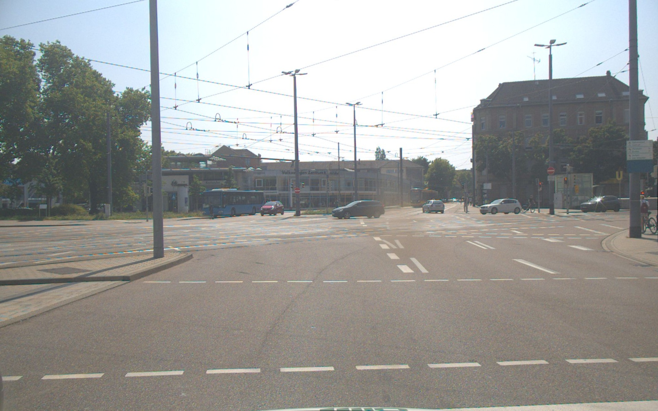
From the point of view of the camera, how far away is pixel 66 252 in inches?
694

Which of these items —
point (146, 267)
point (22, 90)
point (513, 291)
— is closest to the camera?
point (513, 291)

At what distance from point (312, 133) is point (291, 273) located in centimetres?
2175

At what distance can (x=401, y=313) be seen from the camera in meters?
7.80

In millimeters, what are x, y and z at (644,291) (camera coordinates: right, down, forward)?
(5518, 1527, 9856)

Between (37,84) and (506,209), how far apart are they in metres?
55.2

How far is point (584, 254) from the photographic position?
1650cm

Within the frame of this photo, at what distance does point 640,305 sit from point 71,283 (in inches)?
390

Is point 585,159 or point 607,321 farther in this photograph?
point 585,159

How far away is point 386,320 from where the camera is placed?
23.8 feet

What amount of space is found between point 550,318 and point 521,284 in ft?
11.0

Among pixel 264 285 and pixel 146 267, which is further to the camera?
pixel 146 267

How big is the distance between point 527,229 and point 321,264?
1609 centimetres

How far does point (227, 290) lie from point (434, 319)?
401 centimetres

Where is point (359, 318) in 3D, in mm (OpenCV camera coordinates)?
(336, 1487, 7428)

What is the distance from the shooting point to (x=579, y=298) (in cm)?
913

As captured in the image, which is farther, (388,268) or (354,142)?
(354,142)

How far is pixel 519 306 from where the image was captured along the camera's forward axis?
8290mm

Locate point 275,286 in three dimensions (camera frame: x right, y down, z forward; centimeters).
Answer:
(-109, 148, 1017)

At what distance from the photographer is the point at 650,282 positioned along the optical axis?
435 inches

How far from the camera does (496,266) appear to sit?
13.6 m

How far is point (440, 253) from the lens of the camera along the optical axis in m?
17.0

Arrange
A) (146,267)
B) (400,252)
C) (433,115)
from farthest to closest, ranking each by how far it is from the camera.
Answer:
(433,115)
(400,252)
(146,267)
